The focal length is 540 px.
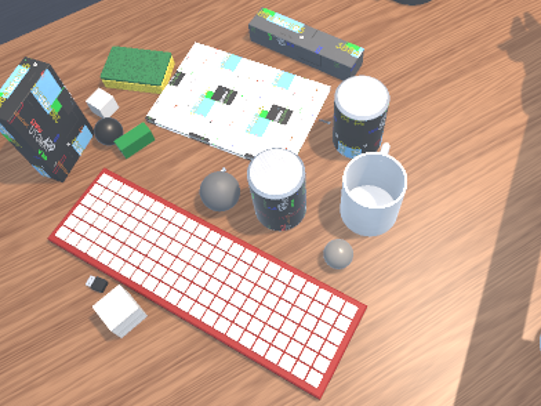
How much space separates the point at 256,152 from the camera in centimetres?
80.9

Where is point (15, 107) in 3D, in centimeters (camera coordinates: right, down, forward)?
(-31.8, -12.0, 68.5)

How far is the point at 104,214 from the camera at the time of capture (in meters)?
0.775

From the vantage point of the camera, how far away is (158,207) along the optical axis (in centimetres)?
77.3

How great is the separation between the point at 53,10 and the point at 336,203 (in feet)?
2.253

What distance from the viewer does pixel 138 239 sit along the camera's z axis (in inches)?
29.69

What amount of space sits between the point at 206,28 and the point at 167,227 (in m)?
0.381

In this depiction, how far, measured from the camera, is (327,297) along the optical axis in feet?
2.291

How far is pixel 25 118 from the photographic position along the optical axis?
2.301 feet

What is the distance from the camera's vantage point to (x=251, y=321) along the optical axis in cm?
69.3

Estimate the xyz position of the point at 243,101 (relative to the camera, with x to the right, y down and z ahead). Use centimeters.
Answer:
(-4.2, -16.0, 85.1)

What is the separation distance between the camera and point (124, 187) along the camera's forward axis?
79.2 cm

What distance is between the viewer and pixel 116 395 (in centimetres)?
68.3

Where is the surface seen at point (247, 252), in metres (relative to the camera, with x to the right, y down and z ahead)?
(-0.031, 0.066, 0.734)
